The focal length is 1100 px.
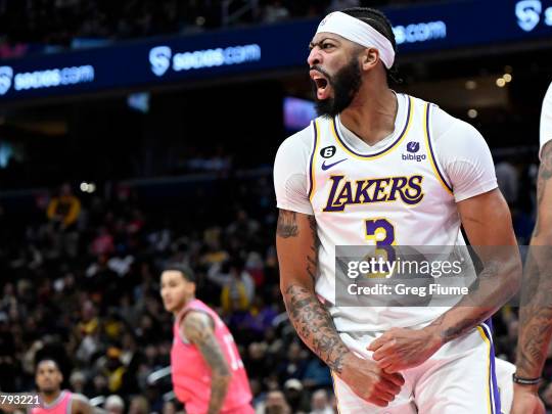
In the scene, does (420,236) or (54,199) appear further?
(54,199)

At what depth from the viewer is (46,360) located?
8294mm

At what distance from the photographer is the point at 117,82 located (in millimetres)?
16929

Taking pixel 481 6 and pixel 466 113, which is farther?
pixel 466 113

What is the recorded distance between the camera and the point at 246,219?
58.4 feet

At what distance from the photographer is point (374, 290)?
4050 millimetres

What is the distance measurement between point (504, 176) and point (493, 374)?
38.9 ft

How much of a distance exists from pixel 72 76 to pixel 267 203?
388 centimetres

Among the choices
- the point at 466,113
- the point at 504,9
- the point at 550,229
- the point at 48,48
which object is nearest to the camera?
the point at 550,229

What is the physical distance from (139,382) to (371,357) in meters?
9.68

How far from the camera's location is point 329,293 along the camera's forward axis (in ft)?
13.7

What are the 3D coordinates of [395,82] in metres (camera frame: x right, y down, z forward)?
(0.48, -0.50, 4.43)

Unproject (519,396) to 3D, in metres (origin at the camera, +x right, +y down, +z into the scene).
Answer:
(0.65, 0.51, 2.94)

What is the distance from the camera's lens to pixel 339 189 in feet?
13.3

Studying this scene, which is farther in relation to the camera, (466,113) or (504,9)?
(466,113)

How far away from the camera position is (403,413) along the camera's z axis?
156 inches

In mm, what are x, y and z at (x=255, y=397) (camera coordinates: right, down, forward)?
(-233, 2112, 12243)

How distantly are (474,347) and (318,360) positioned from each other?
8410 millimetres

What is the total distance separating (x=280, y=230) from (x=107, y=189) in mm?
17106

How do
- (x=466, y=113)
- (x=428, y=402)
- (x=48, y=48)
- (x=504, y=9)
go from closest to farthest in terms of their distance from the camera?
(x=428, y=402)
(x=504, y=9)
(x=48, y=48)
(x=466, y=113)

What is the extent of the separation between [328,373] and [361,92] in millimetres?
8204

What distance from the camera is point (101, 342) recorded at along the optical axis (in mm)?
15405

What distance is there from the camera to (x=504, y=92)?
2350cm
